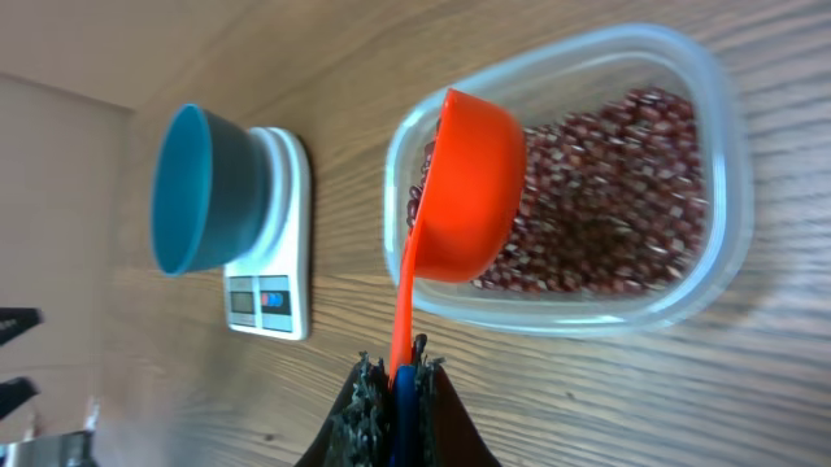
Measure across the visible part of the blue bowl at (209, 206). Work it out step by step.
Real size ≈ 13.7 cm
Edge pixels: (202, 268), (219, 118)
Size in the image = √((219 - 202)² + (268 - 118)²) = 151 px
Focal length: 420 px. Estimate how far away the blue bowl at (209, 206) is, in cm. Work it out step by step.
Depth = focal length · real size / size in the image = 420 · 13.7 / 151 = 38.1 cm
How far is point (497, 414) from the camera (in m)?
0.259
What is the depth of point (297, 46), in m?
0.479
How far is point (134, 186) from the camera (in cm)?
93.0
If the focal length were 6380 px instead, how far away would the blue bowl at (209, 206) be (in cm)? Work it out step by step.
Depth = focal length · real size / size in the image = 6380 · 13.7 / 151 = 578.8 cm
